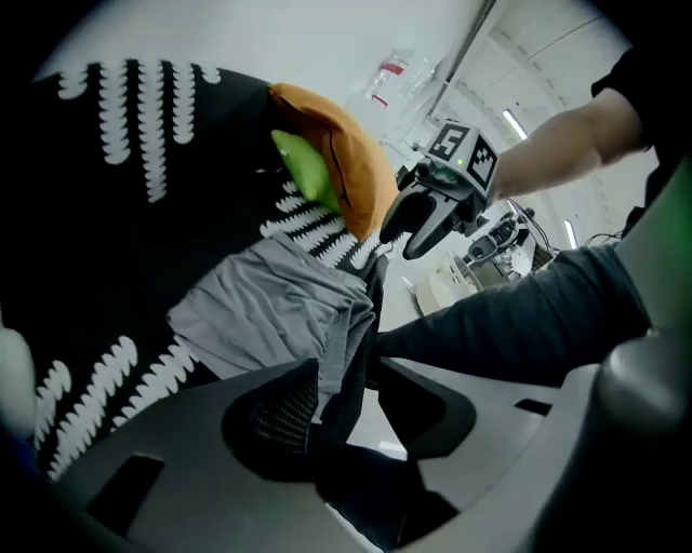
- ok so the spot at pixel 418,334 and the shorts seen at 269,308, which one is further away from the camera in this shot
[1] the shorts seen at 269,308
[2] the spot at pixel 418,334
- 2
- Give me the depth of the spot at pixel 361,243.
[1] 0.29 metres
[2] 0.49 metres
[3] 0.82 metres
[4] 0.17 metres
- 2
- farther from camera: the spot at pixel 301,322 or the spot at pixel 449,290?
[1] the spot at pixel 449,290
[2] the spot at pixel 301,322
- 1
